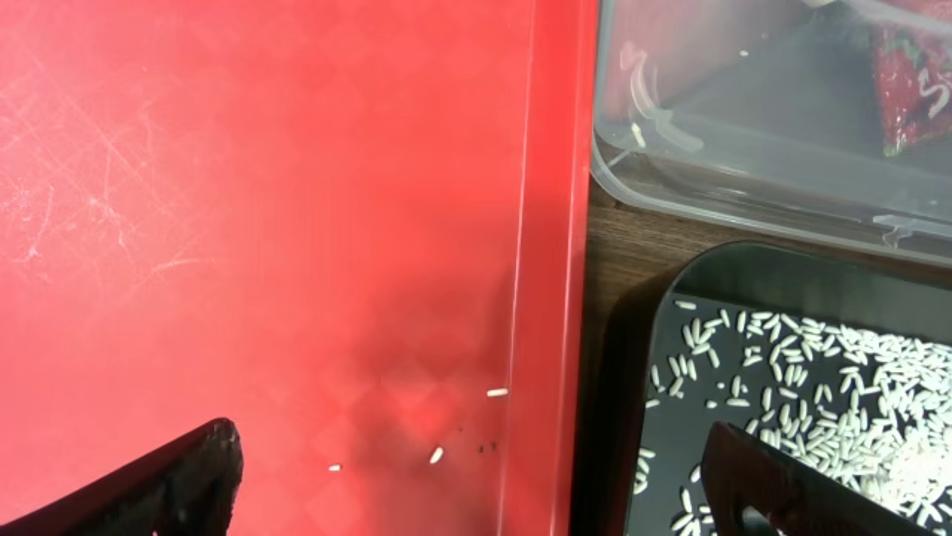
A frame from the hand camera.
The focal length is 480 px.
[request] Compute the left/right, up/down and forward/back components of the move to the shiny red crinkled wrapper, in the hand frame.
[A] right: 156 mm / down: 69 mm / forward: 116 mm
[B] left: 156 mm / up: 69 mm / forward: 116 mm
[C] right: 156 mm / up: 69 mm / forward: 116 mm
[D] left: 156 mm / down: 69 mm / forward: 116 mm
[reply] [C]
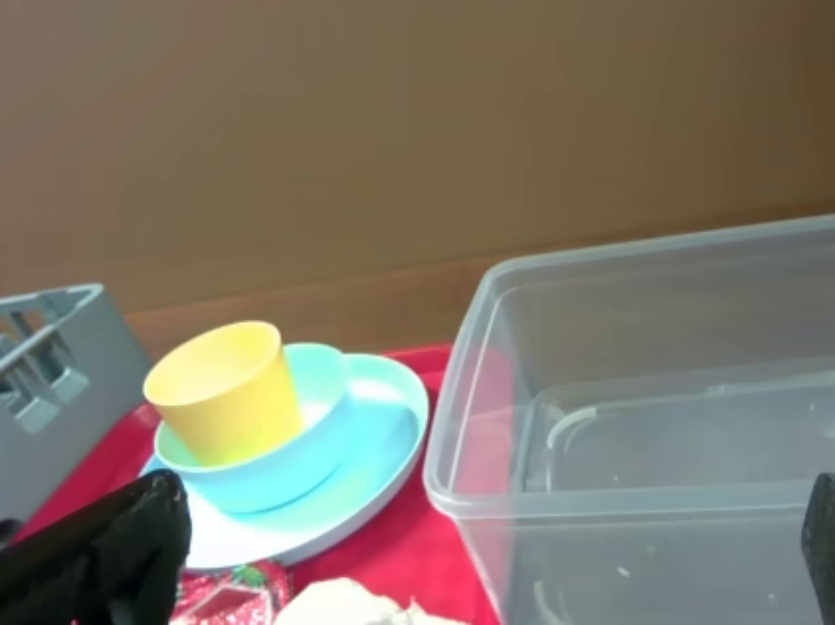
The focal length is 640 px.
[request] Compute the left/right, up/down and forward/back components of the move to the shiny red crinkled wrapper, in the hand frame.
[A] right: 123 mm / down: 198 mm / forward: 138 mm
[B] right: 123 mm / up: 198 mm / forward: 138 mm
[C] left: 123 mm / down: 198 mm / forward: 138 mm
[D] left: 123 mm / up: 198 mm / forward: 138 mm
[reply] [C]
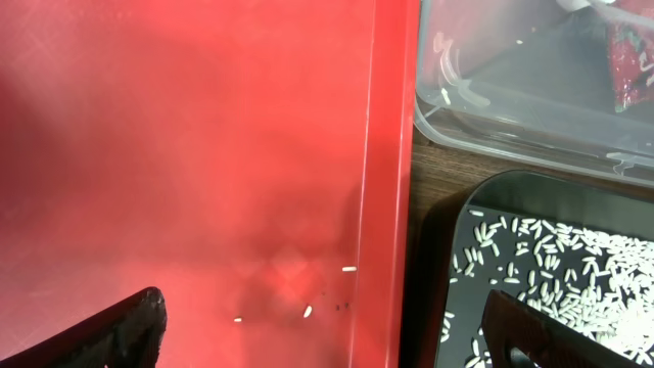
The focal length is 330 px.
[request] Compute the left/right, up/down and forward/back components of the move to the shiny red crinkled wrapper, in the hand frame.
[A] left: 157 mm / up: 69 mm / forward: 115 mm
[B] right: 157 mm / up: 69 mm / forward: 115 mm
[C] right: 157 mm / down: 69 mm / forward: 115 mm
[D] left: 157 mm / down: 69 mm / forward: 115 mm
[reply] [B]
